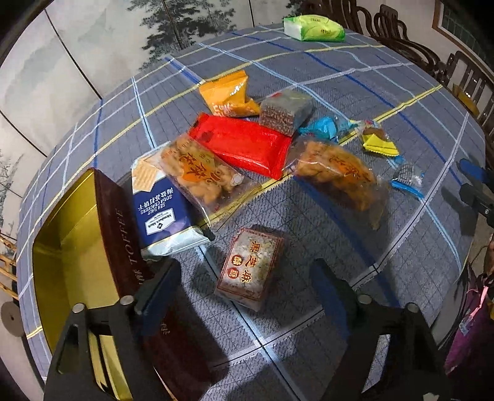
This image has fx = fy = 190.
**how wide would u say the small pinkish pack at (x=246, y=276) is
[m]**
0.031 meters

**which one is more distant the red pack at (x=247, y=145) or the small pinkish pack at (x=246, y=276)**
The red pack

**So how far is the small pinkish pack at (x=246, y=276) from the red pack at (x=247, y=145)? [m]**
0.112 meters

